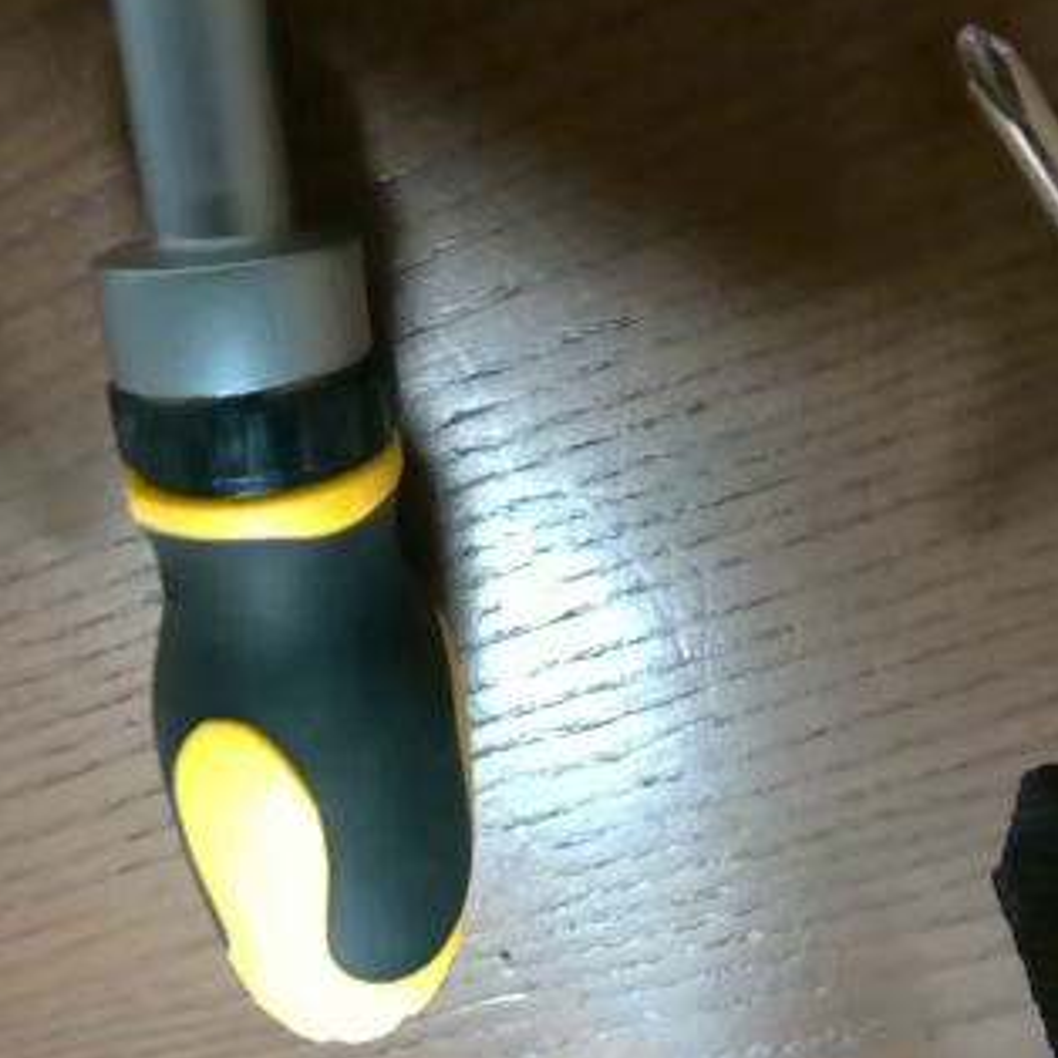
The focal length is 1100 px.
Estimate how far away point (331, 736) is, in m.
0.092
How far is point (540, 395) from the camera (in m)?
0.107
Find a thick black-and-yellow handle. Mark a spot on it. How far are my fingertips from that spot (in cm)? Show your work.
Where the fingertips would meet: at (469, 858), depth ≈ 9.5 cm
Thick black-and-yellow handle: at (304, 699), depth ≈ 9.0 cm
Ahead = object depth - fingertip depth = 9.0 - 9.5 = -0.5 cm
Right of the fingertips ≈ -1.4 cm
Down from the fingertips ≈ -1.5 cm
Total distance = sqrt(ahead^2 + right^2 + down^2) = sqrt((-0.5)^2 + (-1.4)^2 + (-1.5)^2) = 2.1 cm
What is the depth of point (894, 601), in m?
0.118
